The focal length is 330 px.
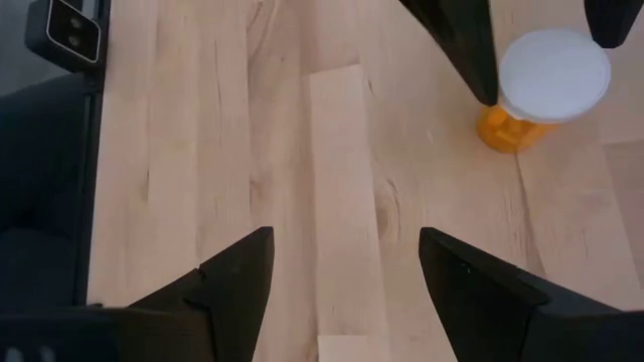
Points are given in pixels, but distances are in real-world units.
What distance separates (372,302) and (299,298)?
0.050m

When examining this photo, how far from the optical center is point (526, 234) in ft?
0.646

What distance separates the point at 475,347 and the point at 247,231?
0.618ft

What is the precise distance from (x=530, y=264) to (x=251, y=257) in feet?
0.607

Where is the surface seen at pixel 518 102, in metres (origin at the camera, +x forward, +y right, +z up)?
(0.149, 0.092, 0.037)

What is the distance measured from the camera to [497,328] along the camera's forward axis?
0.068m

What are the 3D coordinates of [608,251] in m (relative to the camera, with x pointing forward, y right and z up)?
(0.185, 0.166, -0.040)

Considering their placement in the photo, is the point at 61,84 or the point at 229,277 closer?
the point at 229,277

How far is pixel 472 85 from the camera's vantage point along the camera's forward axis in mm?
153

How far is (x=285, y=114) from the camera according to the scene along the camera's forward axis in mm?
253

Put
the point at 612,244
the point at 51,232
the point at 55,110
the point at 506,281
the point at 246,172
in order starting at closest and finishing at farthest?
the point at 506,281 → the point at 612,244 → the point at 246,172 → the point at 51,232 → the point at 55,110

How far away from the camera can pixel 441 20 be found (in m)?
0.140

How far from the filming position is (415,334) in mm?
201

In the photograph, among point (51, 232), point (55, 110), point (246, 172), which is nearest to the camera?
point (246, 172)

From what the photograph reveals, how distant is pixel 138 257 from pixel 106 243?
3.5cm

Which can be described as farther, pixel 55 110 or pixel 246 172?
pixel 55 110

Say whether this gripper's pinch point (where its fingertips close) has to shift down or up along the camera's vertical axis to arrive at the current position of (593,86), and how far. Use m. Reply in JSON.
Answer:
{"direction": "up", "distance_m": 0.061}

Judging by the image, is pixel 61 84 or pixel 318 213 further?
pixel 61 84

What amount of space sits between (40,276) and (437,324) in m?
0.324

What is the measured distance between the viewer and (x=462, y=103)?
0.728 ft

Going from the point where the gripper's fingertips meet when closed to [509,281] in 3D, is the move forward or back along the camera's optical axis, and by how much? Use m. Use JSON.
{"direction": "back", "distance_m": 0.041}

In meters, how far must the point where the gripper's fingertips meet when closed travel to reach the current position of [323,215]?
0.121

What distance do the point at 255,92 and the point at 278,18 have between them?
67 mm

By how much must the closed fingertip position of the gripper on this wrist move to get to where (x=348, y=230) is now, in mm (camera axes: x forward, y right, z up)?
(114, 9, -14)

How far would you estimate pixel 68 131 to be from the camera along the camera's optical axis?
30.7 centimetres

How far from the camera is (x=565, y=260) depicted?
18.9 cm

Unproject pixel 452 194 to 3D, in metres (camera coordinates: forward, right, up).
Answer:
(0.212, 0.086, -0.008)
